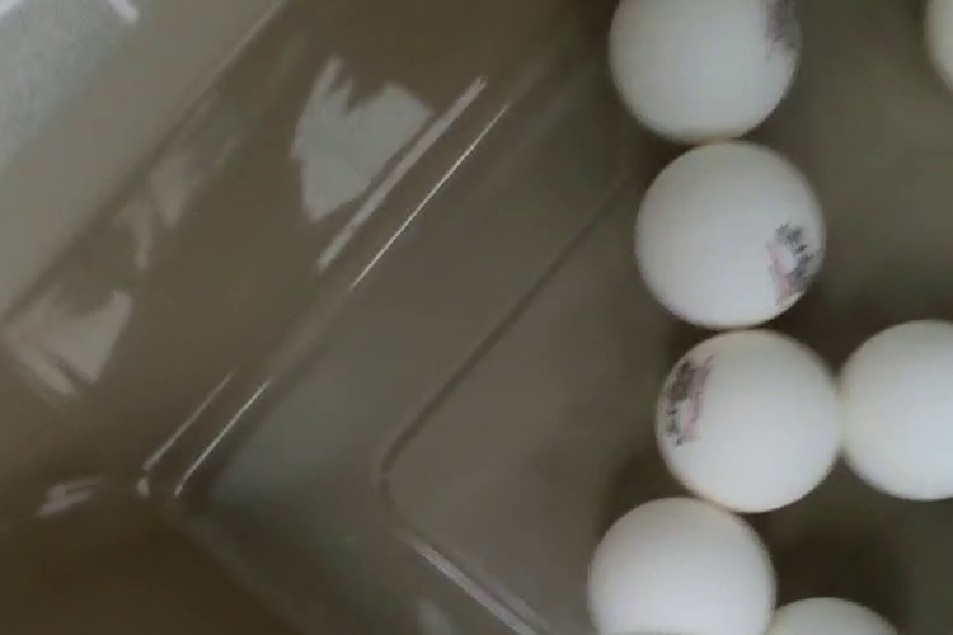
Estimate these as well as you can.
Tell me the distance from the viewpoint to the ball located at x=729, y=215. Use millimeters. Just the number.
237
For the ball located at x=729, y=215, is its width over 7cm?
no
